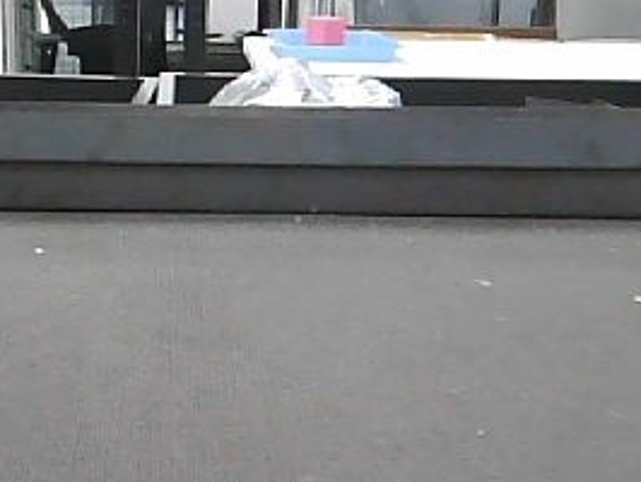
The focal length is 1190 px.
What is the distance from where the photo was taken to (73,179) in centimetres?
91.8

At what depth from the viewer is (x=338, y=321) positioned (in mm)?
699

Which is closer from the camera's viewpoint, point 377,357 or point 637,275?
point 377,357

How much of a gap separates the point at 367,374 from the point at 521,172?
0.366 metres

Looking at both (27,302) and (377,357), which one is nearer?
(377,357)

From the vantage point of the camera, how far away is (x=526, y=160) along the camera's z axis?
0.937 m

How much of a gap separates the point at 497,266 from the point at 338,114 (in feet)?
0.639

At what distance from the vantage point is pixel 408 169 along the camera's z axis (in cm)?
93.6

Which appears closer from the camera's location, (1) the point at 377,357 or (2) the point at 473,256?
(1) the point at 377,357

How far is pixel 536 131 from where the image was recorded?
94.7 cm

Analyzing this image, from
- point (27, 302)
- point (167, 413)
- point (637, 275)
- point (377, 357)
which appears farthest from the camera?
point (637, 275)

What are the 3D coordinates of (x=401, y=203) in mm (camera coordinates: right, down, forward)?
(61, -28, 944)

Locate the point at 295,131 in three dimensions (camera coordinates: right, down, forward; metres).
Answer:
(-0.019, -0.081, 0.916)

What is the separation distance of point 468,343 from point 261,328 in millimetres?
114

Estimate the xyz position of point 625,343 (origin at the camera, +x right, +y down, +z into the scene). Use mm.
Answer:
(165, 57, 690)

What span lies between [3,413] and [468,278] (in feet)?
1.143

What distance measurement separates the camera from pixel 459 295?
2.497 feet

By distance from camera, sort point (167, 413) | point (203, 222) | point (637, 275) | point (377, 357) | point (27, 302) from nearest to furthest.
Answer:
point (167, 413) < point (377, 357) < point (27, 302) < point (637, 275) < point (203, 222)

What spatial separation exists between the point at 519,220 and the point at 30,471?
1.763 ft

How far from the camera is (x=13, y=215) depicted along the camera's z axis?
909mm

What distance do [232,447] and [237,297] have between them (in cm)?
21.5

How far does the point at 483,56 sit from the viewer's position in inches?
87.47

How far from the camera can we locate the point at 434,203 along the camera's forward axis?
0.946m
